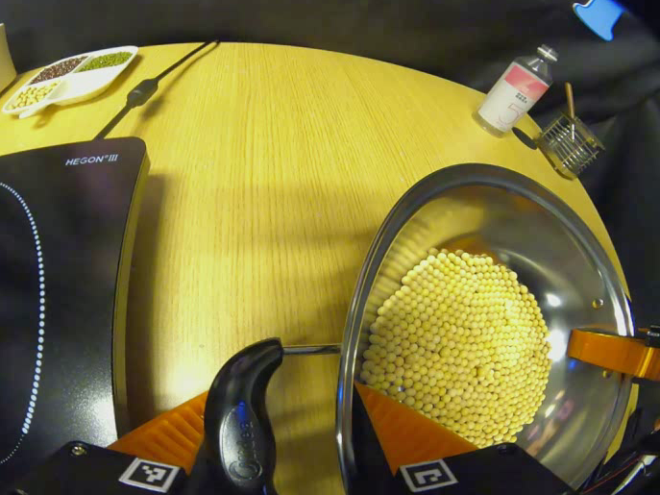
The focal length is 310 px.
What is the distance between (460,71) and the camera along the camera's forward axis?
405 millimetres

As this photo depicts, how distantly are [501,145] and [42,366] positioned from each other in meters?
0.498

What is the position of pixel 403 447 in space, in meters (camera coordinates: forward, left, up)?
(0.078, -0.027, -0.072)

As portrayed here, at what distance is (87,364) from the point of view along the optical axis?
8.4cm

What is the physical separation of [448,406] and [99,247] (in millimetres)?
210

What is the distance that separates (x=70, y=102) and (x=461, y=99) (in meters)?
0.507

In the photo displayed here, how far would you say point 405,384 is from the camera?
155mm

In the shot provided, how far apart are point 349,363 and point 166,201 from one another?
15.9 cm

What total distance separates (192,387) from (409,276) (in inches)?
5.71

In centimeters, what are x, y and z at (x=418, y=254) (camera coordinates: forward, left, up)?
(18.8, -5.6, -0.4)

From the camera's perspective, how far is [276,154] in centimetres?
22.3

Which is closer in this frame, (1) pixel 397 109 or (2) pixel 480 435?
(2) pixel 480 435

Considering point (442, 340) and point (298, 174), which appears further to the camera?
point (298, 174)

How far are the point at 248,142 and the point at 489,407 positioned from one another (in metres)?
0.279

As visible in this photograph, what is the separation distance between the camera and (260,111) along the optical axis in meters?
0.245

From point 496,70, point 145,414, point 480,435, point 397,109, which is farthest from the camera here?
point 496,70

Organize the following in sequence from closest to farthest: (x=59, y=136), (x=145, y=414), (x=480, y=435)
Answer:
1. (x=145, y=414)
2. (x=480, y=435)
3. (x=59, y=136)

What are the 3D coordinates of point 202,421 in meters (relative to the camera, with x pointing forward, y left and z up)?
(0.092, 0.047, -0.075)

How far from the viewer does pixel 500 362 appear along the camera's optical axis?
175 mm

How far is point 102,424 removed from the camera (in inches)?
2.93

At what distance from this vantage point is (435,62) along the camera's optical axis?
0.390 metres

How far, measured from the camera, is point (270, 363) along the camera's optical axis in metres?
0.108

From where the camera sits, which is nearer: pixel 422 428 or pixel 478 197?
pixel 422 428
